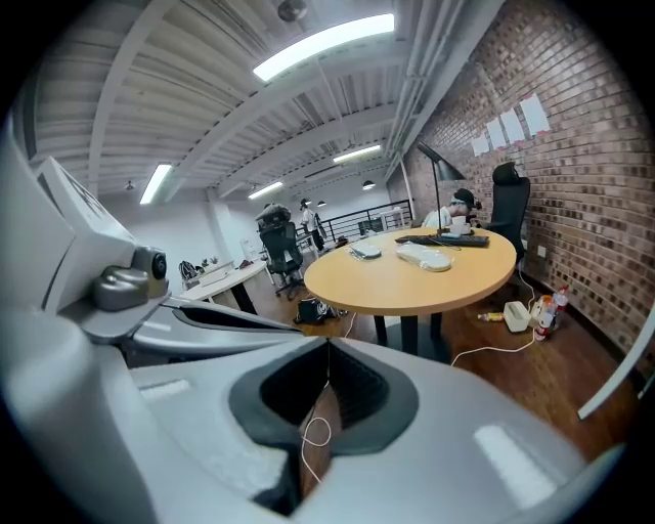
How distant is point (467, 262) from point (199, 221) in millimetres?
5140

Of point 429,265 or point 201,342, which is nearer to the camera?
point 201,342

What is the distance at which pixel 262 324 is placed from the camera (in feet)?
0.371

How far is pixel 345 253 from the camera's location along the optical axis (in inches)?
37.18

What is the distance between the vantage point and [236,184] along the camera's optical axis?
3634mm

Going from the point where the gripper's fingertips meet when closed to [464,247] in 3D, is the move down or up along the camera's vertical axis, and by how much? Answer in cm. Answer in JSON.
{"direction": "up", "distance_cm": 11.1}

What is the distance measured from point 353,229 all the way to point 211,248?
14.634ft

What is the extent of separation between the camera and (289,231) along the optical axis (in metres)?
2.130

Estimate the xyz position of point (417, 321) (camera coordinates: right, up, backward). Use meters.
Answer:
(0.382, -0.261, -0.592)

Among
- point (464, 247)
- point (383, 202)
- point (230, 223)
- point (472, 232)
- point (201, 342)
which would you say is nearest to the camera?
point (201, 342)

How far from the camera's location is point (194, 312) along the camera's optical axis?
8.8cm

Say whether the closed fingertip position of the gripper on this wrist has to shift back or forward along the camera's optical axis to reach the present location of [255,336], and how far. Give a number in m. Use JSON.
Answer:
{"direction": "back", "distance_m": 0.022}

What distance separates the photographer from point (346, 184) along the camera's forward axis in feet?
16.339

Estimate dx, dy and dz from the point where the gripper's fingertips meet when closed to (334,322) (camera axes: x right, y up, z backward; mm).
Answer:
(63, -573, -1407)

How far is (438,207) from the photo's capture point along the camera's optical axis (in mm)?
743

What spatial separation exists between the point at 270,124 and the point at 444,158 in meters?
3.192

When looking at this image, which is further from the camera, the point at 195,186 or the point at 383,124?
the point at 195,186

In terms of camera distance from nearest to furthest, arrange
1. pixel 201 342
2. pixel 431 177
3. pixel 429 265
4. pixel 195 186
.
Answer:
pixel 201 342 < pixel 429 265 < pixel 431 177 < pixel 195 186

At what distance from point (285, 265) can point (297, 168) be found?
4142 millimetres

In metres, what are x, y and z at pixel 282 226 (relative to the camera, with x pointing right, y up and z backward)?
(-0.631, 0.481, -2.066)

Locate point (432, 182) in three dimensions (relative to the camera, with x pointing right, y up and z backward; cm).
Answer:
(230.1, 175.0, -284.3)

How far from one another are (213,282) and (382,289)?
1555 mm

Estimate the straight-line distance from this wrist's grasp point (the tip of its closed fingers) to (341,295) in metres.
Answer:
0.358

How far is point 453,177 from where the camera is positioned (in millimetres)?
563

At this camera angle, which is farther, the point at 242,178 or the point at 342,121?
the point at 242,178

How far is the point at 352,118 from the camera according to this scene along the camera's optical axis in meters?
2.480

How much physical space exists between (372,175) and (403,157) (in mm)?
1199
